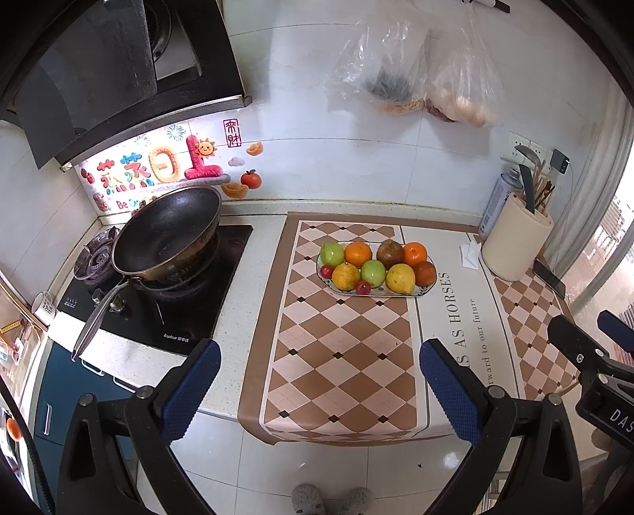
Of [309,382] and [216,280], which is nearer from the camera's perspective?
[309,382]

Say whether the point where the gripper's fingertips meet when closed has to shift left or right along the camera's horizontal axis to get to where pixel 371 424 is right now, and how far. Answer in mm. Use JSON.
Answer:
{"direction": "right", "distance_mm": 90}

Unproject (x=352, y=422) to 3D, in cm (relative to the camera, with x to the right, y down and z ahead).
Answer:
(5.7, 25.8, 34.8)

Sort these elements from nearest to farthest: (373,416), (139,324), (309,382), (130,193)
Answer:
(373,416)
(309,382)
(139,324)
(130,193)

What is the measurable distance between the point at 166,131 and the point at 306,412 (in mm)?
778

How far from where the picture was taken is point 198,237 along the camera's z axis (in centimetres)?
42.9

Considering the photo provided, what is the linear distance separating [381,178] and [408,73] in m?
0.319

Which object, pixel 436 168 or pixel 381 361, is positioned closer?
pixel 381 361

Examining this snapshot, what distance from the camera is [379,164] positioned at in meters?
0.589

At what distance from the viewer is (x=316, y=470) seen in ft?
2.696

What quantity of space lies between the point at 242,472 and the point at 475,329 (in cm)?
113.0

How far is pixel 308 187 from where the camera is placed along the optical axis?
2.168ft

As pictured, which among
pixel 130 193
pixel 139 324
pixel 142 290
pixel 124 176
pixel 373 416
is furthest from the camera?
pixel 130 193

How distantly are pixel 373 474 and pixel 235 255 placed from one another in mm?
1098

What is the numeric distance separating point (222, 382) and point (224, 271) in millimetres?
275

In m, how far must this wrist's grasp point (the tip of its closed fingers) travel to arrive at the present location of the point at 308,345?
0.337

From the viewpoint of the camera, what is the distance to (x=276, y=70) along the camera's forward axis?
41.0 centimetres

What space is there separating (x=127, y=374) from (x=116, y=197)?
709mm

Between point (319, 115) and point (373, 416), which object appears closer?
point (373, 416)

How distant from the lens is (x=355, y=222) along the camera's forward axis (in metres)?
0.688

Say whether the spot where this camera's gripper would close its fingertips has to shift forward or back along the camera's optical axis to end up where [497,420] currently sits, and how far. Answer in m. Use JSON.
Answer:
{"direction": "back", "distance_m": 0.079}

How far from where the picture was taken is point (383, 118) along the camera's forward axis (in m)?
0.488

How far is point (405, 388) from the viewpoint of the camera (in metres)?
0.382

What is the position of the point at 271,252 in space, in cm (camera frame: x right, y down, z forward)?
(-12.2, -4.2, 61.6)

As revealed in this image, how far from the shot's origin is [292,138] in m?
0.550

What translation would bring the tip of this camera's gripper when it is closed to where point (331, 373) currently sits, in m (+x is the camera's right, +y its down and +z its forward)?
(0.022, 0.153, 0.280)

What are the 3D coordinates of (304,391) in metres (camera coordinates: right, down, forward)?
(-0.025, 0.215, 0.388)
